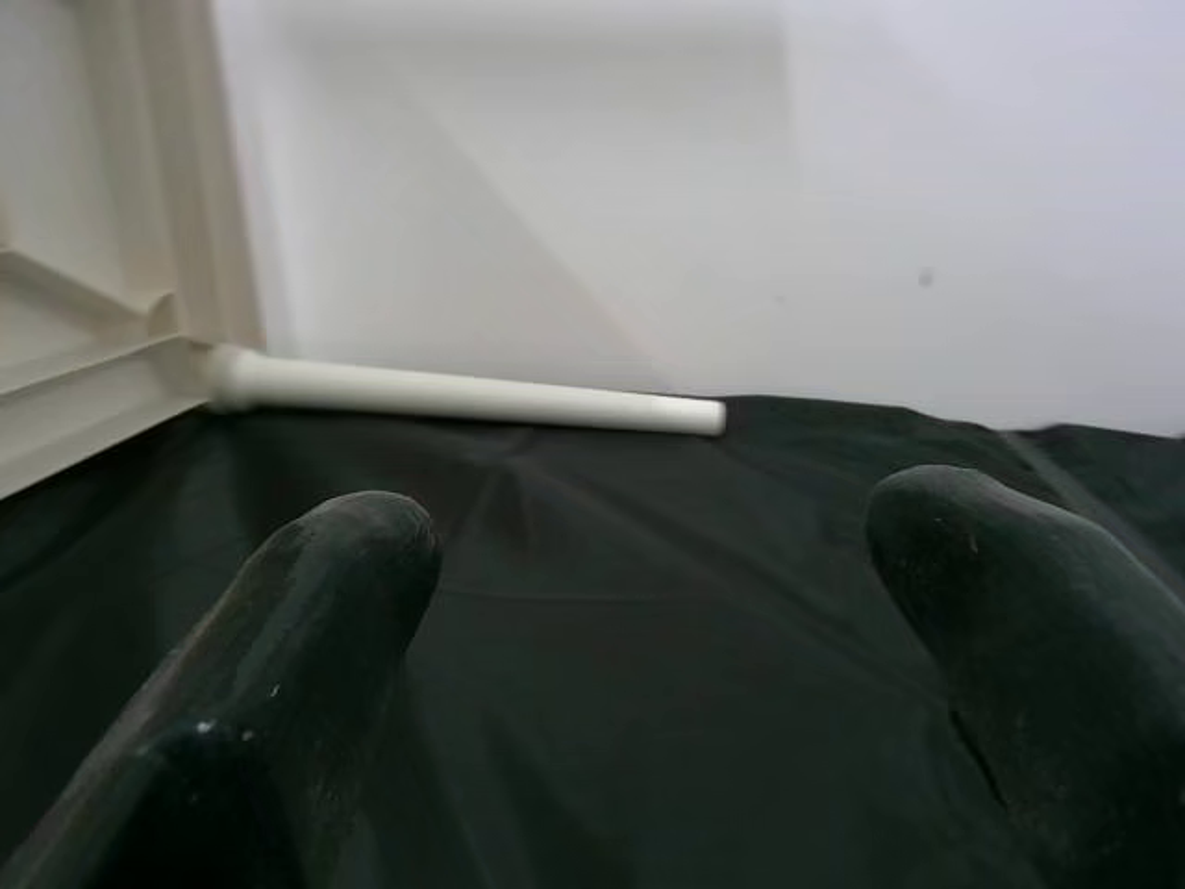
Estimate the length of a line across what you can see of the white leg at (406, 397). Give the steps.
Actual size: about 38.3 cm
Edge pixels: (203, 375), (720, 432)
Size in pixels = sqrt((720 - 203)^2 + (432 - 375)^2) = 520 px
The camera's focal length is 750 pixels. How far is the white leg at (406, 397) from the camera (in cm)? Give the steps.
Distance = focal length * actual size / size in pixels = 750 * 38.3 / 520 = 55.2 cm
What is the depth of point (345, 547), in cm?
7.8
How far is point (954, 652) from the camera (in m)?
0.08
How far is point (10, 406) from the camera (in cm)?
39.7
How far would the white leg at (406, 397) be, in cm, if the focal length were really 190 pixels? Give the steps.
Distance = focal length * actual size / size in pixels = 190 * 38.3 / 520 = 14.0 cm
